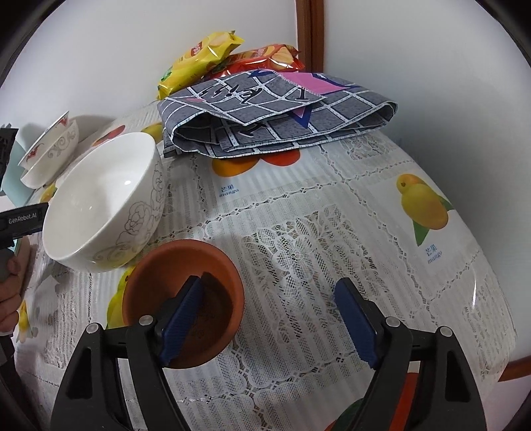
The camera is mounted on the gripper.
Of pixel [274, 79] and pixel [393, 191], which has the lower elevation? pixel [393, 191]
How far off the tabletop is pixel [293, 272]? 0 mm
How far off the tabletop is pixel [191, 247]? 26 mm
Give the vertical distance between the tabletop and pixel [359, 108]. 29 mm
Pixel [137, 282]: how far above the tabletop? 27 mm
